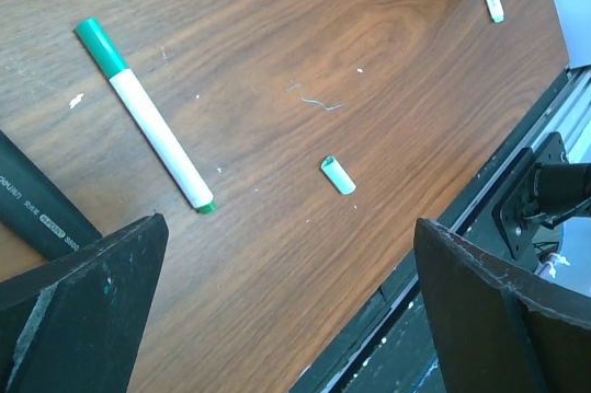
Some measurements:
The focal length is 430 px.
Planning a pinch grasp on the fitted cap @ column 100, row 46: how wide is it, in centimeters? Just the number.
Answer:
1.4
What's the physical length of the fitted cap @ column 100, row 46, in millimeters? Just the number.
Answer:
30
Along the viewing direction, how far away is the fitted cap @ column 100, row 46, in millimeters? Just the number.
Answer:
218
